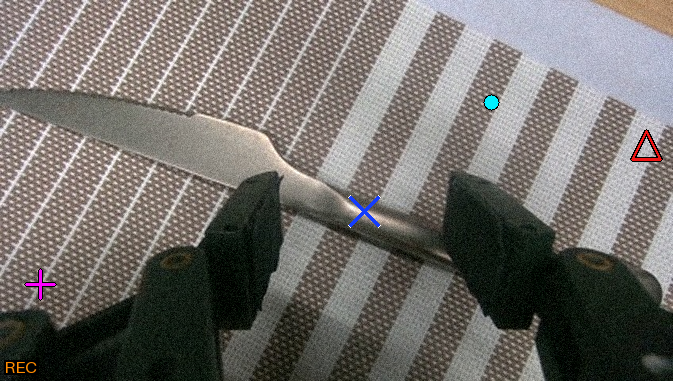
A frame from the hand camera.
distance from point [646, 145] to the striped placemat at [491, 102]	2.3 inches
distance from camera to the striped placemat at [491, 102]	4.8 inches
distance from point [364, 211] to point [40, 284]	4.2 inches
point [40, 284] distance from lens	4.3 inches
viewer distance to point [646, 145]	4.8 inches
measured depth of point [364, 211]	4.4 inches
